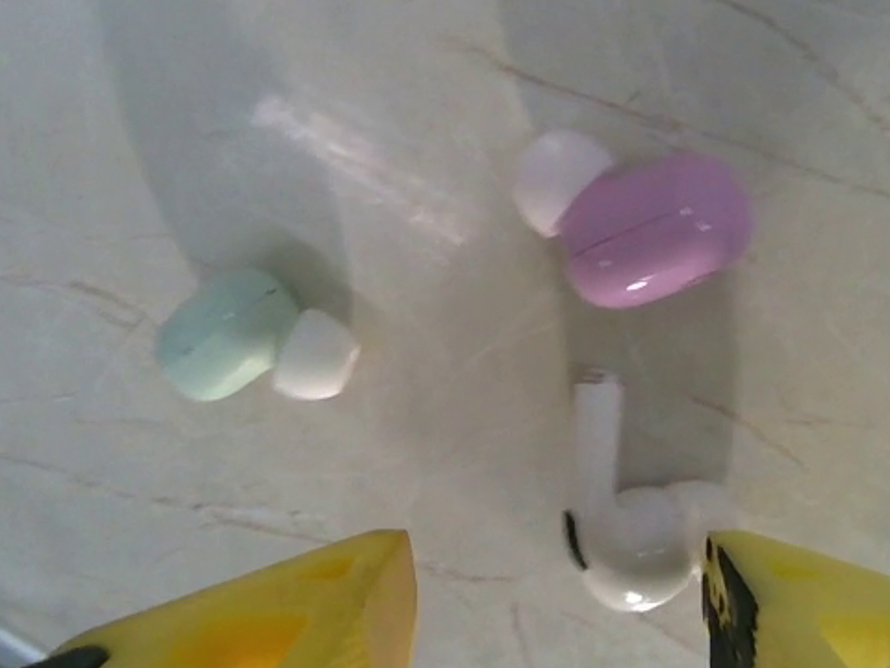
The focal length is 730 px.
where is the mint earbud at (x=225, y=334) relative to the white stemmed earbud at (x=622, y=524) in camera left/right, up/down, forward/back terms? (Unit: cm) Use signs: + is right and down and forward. -5.3, -2.7, -0.5
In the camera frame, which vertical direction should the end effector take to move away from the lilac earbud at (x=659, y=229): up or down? down
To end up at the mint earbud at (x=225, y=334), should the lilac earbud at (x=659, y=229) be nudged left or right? left
